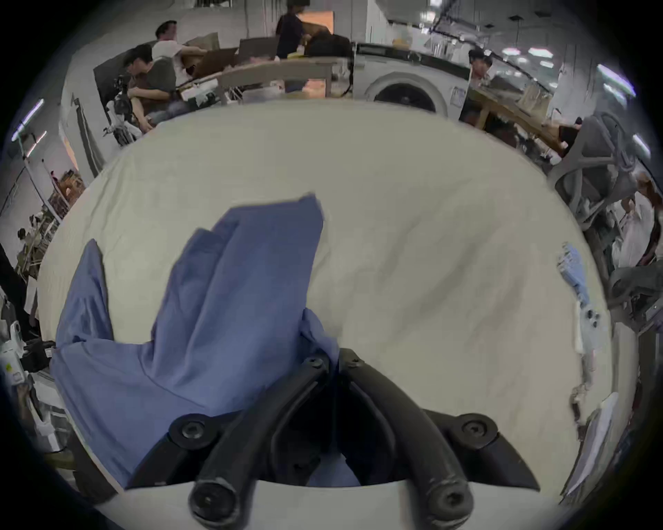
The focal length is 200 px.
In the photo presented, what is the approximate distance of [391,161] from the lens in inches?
10.67

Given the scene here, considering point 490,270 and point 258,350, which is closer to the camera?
point 258,350

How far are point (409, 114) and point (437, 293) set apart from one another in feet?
2.138

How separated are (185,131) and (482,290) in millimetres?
843

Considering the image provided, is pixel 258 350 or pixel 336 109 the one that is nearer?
pixel 258 350

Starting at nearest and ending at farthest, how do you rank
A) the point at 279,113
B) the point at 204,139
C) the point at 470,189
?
the point at 470,189 → the point at 204,139 → the point at 279,113

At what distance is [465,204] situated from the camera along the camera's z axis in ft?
0.735

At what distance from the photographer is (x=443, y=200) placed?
0.224m

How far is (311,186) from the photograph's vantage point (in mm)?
226

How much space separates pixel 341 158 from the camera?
267mm

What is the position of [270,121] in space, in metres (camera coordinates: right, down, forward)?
(-0.153, -0.360, 0.391)

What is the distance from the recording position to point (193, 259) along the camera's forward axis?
13.9 cm

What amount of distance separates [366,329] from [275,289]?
7.3cm

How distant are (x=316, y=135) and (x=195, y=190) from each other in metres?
0.239

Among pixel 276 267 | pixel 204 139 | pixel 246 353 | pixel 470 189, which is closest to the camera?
pixel 246 353

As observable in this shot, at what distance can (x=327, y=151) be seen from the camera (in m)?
0.279

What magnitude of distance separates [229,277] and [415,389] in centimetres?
15.9

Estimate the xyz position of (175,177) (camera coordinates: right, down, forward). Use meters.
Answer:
(-0.283, -0.159, 0.258)

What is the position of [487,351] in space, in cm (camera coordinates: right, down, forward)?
(13.7, 7.6, 12.7)

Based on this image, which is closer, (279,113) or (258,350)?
(258,350)

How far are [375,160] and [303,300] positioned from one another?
0.245m

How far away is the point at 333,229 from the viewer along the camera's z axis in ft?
0.618

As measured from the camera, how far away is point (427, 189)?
0.235 meters
